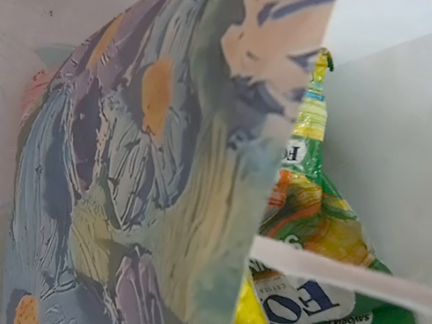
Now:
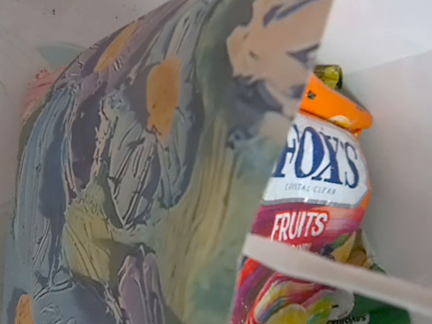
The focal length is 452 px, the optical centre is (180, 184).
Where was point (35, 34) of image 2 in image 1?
[33, 36]
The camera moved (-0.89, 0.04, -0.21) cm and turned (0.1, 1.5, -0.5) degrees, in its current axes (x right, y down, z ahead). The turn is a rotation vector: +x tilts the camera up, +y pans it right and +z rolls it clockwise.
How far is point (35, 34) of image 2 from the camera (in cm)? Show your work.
In image 1: (33, 36)
Lens distortion: small, but non-square pixels can throw off triangulation
Estimated depth ≈ 30.1 cm
